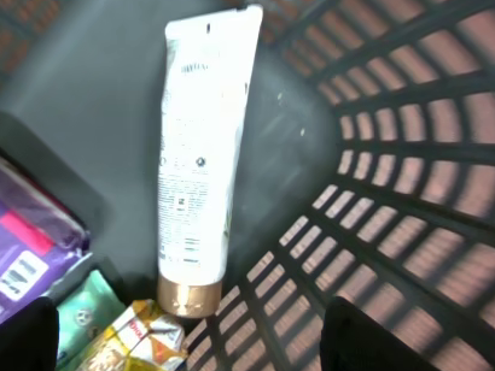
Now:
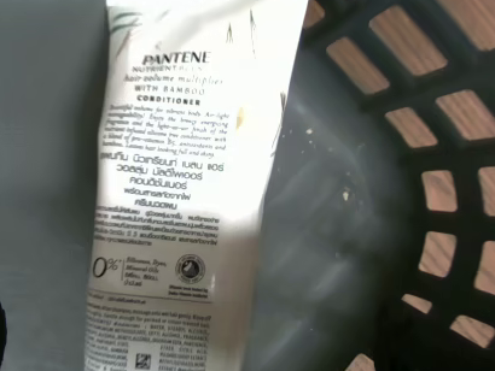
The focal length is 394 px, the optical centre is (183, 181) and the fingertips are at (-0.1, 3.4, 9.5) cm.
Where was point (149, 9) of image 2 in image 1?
[184, 41]
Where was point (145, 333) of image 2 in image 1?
[182, 189]
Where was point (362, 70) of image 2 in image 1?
[303, 61]
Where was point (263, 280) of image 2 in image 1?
[253, 180]
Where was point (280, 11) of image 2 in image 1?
[243, 40]
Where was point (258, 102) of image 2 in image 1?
[231, 89]
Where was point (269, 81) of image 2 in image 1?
[236, 76]
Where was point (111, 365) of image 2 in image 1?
[168, 203]
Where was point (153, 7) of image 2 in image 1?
[187, 40]
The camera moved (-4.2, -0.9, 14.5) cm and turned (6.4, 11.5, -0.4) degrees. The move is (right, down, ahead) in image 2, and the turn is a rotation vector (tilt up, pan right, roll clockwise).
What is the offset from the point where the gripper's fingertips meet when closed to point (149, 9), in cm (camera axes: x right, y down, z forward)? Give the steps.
Match in image 1: (184, 41)
Lens distortion: small
Corrected for the turn = (184, 41) rotated by (-6.4, -11.5, 0.4) degrees = (106, 87)
Disparity in y = 87 - 9 = 78 px
Pixels from centre = 87 - 181 = -94 px
Depth = (focal length * move down - pixels from centre * move ahead) / disparity = (394 * (-0.9) - (-94) * 14.5) / 78 = (-354.6 - (-1363)) / 78 = 1008.4 / 78 = 12.9 cm
Right of the camera = (x - centre x) * depth / focal length = (149 - 183) * 12.9 / 394 = -1.1 cm
Down from the camera = (y - centre y) * depth / focal length = (9 - 181) * 12.9 / 394 = -5.6 cm
Offset = (right, down, depth) - fingertips = (-1.1, -5.6, 12.9) - (-0.1, 3.4, 9.5) = (-1.0, -9.0, 3.4) cm
Between the fingers? no
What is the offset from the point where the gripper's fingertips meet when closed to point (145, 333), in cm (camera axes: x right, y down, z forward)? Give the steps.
Match in image 1: (182, 189)
Lens distortion: small
Corrected for the turn = (182, 189) rotated by (-6.4, -11.5, 0.4) degrees = (101, 234)
Disparity in y = 234 - 333 = -99 px
Pixels from centre = 234 - 181 = 53 px
Depth = (focal length * move down - pixels from centre * move ahead) / disparity = (394 * (-0.9) - 53 * 14.5) / (-99) = (-354.6 - 768.5) / (-99) = -1123.1 / (-99) = 11.3 cm
Right of the camera = (x - centre x) * depth / focal length = (145 - 183) * 11.3 / 394 = -1.1 cm
Down from the camera = (y - centre y) * depth / focal length = (333 - 181) * 11.3 / 394 = 4.4 cm
Offset = (right, down, depth) - fingertips = (-1.1, 4.4, 11.3) - (-0.1, 3.4, 9.5) = (-1.0, 1.0, 1.8) cm
Between the fingers? maybe
